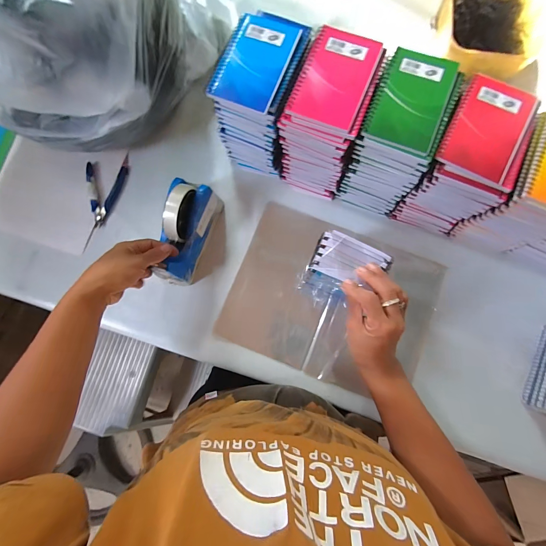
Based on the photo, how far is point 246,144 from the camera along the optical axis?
460mm

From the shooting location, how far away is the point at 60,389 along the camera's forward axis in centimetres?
29.6

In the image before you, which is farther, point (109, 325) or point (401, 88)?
point (109, 325)

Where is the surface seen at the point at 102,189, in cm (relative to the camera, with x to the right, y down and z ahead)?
(-31.0, -15.2, 51.7)

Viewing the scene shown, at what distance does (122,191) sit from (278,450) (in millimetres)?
498

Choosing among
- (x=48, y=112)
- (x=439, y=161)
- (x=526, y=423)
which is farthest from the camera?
(x=526, y=423)

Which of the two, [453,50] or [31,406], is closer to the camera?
[31,406]

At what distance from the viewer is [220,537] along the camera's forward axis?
172 mm

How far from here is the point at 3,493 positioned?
0.210 m

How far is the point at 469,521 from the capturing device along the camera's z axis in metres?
0.277

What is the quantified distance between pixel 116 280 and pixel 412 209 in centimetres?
44.2

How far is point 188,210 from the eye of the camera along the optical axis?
1.417 ft

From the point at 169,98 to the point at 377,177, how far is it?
14.59 inches

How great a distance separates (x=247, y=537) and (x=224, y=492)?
1.42 inches

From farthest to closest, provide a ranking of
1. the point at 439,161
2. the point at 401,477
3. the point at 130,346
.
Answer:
the point at 130,346
the point at 439,161
the point at 401,477

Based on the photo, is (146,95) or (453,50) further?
(453,50)

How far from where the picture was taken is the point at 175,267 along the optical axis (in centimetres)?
42.8

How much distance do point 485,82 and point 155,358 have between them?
37.90 inches

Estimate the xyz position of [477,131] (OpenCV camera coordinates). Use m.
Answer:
(0.248, -0.171, 0.343)

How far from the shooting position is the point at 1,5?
241 millimetres

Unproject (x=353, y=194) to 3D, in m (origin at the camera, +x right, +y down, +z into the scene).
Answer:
(0.136, -0.132, 0.479)

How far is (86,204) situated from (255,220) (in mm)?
303

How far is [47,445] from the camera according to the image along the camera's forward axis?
0.282m
